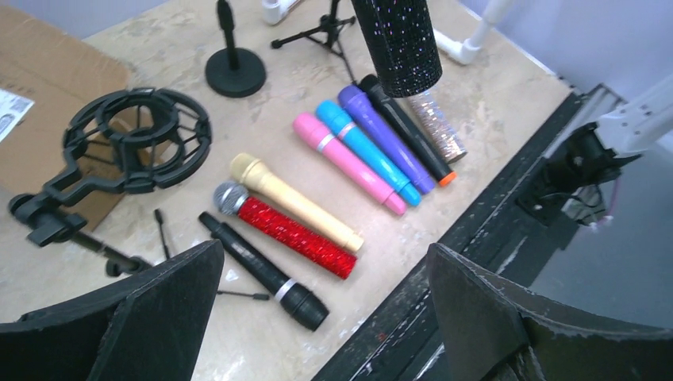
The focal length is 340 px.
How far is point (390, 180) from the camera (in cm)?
55.8
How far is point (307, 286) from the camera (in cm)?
50.1
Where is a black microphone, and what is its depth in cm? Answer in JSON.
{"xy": [302, 305], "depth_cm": 44.9}
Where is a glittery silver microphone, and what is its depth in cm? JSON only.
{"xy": [424, 105], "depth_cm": 62.6}
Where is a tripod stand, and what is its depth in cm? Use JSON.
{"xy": [330, 25], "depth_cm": 61.9}
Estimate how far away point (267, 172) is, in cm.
51.9
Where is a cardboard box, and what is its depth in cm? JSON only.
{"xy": [57, 71], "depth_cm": 42.8}
